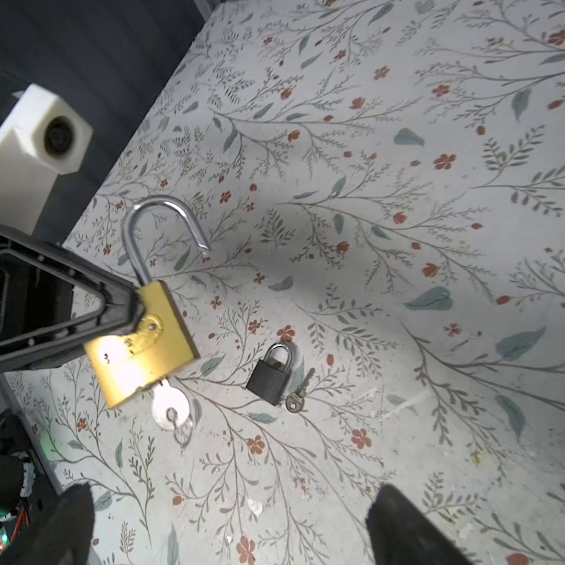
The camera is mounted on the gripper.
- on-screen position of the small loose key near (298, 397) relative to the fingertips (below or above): above
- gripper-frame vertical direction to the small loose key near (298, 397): down
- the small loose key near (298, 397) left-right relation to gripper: right
